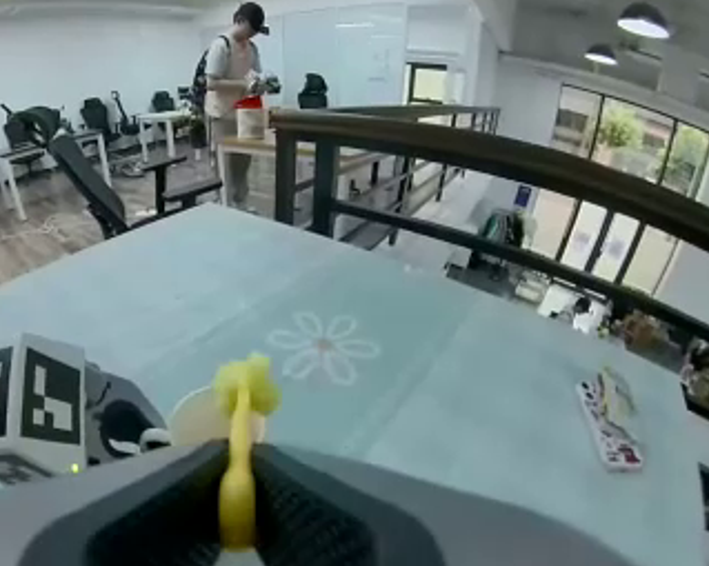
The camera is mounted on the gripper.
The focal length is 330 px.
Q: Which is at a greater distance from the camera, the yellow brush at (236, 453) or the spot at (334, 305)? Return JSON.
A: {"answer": "spot at (334, 305)"}
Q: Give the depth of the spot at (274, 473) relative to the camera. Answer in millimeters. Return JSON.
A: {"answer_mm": 84}
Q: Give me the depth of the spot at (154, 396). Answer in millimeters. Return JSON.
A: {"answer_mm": 344}
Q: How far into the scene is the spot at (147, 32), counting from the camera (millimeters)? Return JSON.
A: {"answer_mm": 3860}
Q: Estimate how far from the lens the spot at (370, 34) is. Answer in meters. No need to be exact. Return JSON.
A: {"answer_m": 4.05}
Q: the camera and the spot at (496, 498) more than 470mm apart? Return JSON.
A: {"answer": false}
